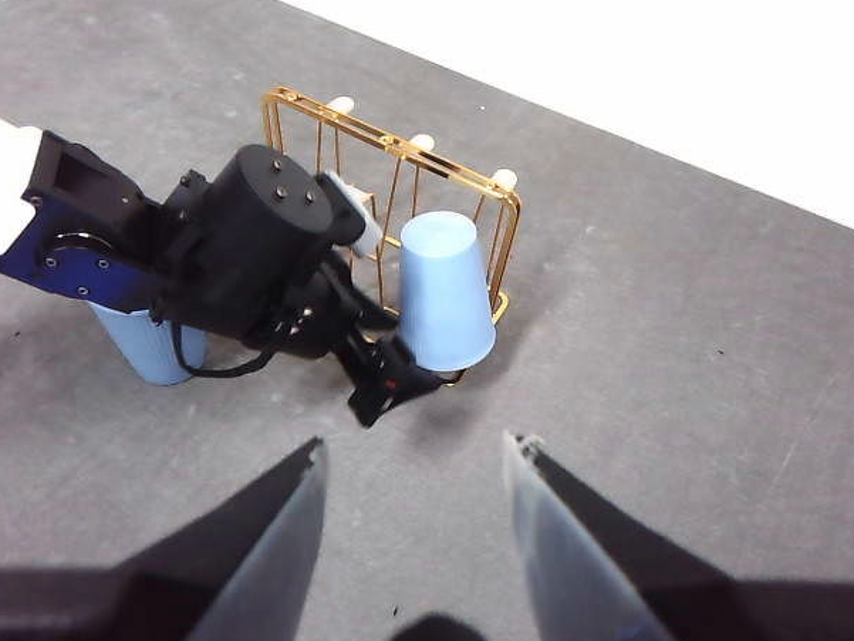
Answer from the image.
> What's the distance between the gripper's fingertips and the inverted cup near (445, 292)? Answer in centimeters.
31.7
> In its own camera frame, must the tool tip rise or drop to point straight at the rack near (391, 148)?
up
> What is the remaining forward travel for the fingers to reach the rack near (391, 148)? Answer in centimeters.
36.1
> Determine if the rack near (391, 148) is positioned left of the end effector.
Yep.
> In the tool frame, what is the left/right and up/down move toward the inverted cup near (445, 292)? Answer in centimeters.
1.2 to the right / 6.5 down
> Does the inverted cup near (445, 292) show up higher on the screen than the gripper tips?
Yep.
